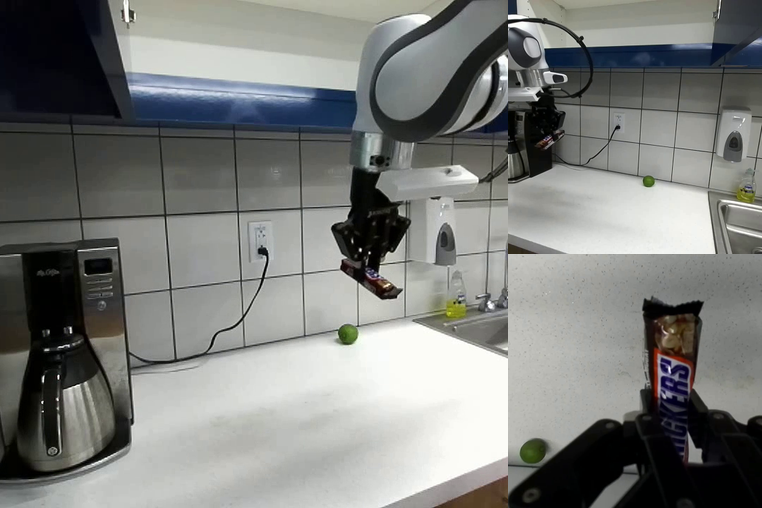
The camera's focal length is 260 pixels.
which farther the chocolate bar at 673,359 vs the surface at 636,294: the surface at 636,294
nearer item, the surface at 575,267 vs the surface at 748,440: the surface at 748,440
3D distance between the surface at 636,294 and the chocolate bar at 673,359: 311 millimetres
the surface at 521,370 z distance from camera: 531 millimetres
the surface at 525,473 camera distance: 688 millimetres
